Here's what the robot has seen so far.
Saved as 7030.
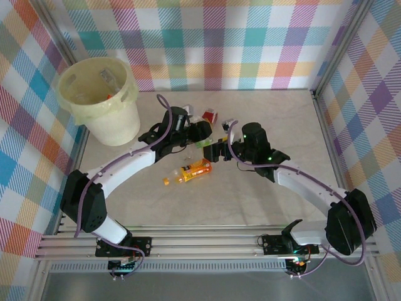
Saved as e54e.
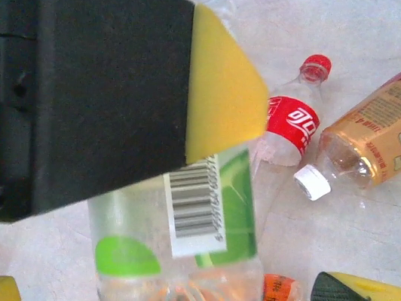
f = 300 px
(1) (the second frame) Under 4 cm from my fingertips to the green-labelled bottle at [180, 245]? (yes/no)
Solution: yes
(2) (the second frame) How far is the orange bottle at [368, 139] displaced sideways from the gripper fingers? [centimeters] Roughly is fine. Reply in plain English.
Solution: To line the gripper up with the orange bottle at [368, 139], it needs to move 17 cm to the right.
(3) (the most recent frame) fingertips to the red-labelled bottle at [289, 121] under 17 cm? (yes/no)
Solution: no
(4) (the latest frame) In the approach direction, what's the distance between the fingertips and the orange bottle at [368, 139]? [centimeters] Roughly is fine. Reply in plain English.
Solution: The fingertips would draw level with the orange bottle at [368, 139] after a forward move of 16 cm.
